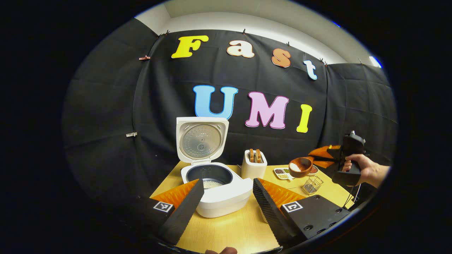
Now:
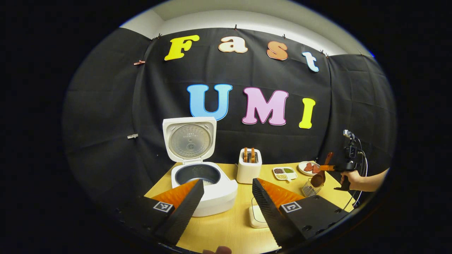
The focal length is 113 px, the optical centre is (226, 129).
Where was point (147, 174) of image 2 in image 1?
[144, 175]
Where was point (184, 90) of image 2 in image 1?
[190, 90]
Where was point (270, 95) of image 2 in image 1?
[272, 100]
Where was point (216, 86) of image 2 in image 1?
[222, 89]
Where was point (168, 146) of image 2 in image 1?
[179, 146]
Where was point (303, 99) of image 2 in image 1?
[302, 105]
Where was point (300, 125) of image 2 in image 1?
[297, 129]
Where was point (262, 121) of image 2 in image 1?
[264, 124]
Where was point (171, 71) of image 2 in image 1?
[177, 69]
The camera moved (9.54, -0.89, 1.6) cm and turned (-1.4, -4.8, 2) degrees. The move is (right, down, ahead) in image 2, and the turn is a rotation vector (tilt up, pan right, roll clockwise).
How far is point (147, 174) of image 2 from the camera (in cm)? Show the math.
In image 1: (144, 175)
Lens distortion: too large to triangulate
Estimated depth ≈ 82.4 cm
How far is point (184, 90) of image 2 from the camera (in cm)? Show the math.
In image 1: (190, 90)
Lens distortion: too large to triangulate
Estimated depth ≈ 73.7 cm
